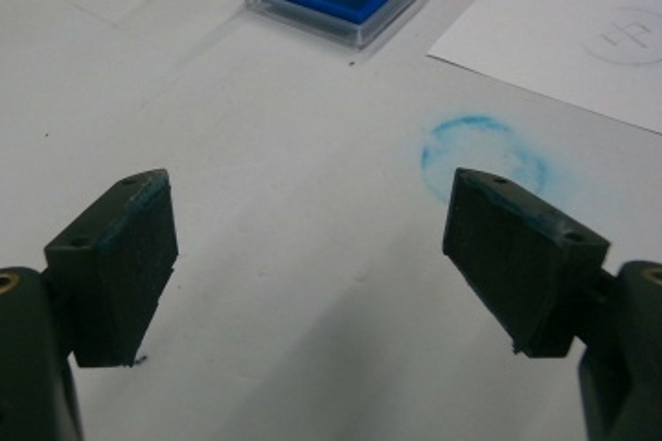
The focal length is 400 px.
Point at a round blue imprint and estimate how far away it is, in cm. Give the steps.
Position in the image: (475, 142)
Opposite edges: (421, 163), (530, 152)
Span in the image = sqrt((530 - 421)**2 + (163 - 152)**2) = 110 px
True span ~ 4.2 cm
Distance = focal length * true span / span in the image = 400 * 4.2 / 110 = 15.3 cm
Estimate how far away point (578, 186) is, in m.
0.146
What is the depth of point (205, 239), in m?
0.162
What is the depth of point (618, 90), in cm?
16.4
